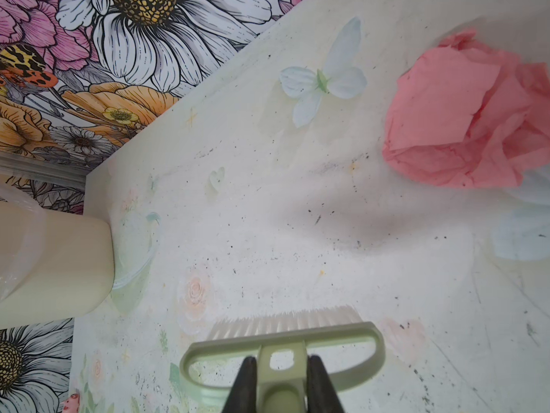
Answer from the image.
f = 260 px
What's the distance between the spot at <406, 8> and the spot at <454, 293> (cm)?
Roughly 24 centimetres.
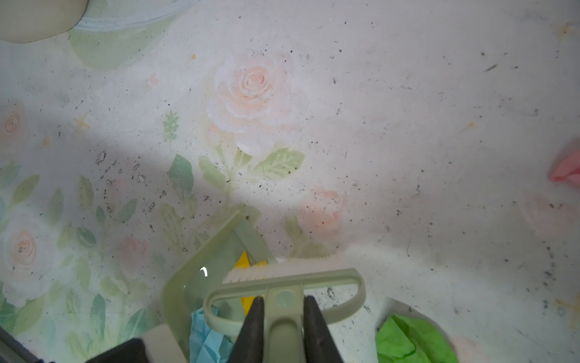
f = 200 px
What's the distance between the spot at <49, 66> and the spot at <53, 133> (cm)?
Roughly 10 centimetres.
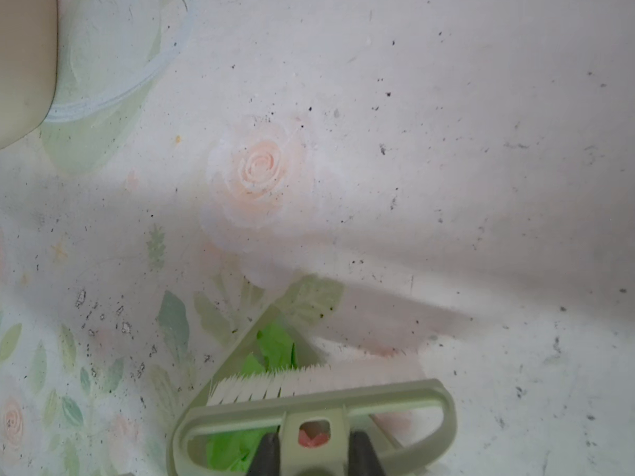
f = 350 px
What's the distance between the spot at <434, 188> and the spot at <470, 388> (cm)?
Roughly 10 centimetres.
